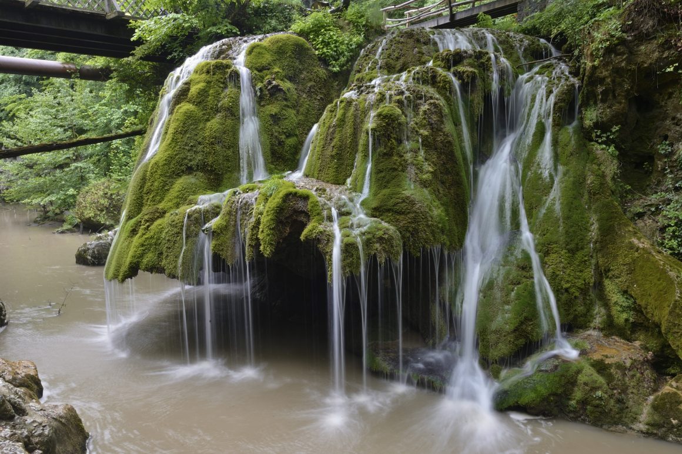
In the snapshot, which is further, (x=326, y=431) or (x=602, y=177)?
(x=602, y=177)

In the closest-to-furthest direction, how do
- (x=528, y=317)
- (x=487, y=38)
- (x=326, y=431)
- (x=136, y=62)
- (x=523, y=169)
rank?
(x=326, y=431), (x=528, y=317), (x=523, y=169), (x=487, y=38), (x=136, y=62)

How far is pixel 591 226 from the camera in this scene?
6.74 metres

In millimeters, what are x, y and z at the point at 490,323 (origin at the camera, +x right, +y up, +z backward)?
(2206, -1423, -6449)

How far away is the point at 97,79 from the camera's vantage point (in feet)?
49.5

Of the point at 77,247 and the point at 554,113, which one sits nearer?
the point at 554,113

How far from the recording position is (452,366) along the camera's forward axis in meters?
6.38

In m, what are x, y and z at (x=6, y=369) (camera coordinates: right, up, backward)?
(-3.78, -1.61, -4.93)

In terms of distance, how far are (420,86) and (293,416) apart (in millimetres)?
5588

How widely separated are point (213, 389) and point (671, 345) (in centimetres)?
614

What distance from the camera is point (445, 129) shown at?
721cm

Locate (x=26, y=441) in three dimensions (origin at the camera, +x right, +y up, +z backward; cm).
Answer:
(-267, -182, -370)

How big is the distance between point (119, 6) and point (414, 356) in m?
12.2

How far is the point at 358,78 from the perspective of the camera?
10.2m

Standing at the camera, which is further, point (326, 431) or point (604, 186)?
point (604, 186)

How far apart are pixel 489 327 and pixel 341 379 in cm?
232

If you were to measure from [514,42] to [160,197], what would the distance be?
8.46m

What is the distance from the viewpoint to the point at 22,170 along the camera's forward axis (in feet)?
67.7

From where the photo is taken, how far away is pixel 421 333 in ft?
23.1

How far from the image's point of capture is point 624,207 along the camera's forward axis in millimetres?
7055

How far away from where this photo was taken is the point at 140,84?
14914 mm

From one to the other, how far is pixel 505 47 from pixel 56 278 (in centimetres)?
1295

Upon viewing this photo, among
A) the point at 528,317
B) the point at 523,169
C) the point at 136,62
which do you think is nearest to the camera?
the point at 528,317
